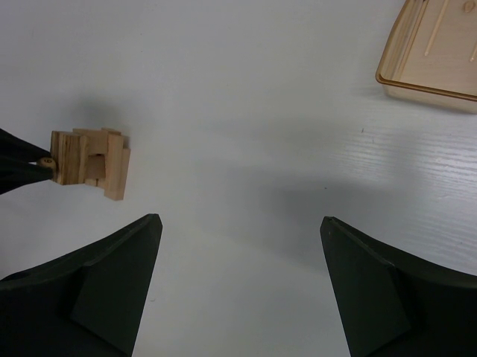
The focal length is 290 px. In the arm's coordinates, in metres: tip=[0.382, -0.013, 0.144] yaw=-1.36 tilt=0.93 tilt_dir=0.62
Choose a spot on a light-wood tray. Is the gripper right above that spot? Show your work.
Light-wood tray: at (428, 65)
Spot straight below the gripper: (315, 199)
Gap right in the picture ~ 0.094 m
Gap up in the picture ~ 0.116 m
Picture right, in the arm's axes = (cos(yaw), sin(yaw)) = (cos(-1.36), sin(-1.36)) = (0.209, -0.978)
Picture up, in the arm's axes = (-sin(yaw), cos(yaw)) = (0.978, 0.209)
Move = gap right * picture right + gap up * picture up = 0.094 * (0.209, -0.978) + 0.116 * (0.978, 0.209) = (0.133, -0.068) m
Target = tip + move = (0.382, -0.013) + (0.133, -0.068) = (0.515, -0.081) m
Distance to move = sqrt(0.133**2 + (-0.068)**2) = 0.149 m
Lined up (within 0.02 m)? 0.149 >= 0.02, so no
